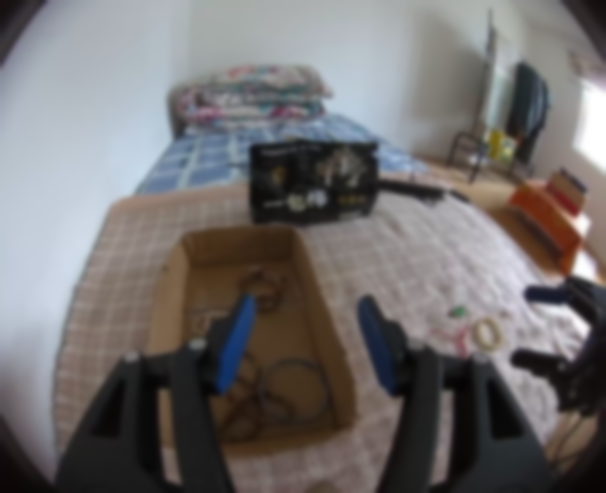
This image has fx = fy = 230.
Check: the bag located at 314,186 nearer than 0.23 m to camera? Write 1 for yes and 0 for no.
0

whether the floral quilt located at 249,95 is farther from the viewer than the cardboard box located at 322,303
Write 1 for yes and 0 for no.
1

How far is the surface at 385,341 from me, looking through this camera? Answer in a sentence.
From the viewpoint of this photo, the surface at 385,341 is 0.079 m away.

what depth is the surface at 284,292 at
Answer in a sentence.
The distance from the camera to the surface at 284,292 is 0.299 m.

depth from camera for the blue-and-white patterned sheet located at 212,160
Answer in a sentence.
The distance from the camera to the blue-and-white patterned sheet located at 212,160 is 0.693 m.

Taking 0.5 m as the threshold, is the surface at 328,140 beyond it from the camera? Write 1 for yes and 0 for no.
1

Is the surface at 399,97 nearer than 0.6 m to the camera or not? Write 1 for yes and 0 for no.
0

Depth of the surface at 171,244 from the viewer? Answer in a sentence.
The scene depth at the surface at 171,244 is 0.355 m.

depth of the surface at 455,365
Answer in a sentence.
From the viewpoint of this photo, the surface at 455,365 is 0.064 m away.

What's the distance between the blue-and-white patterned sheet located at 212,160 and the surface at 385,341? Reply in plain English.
Straight-line distance, the blue-and-white patterned sheet located at 212,160 to the surface at 385,341: 0.757 m.

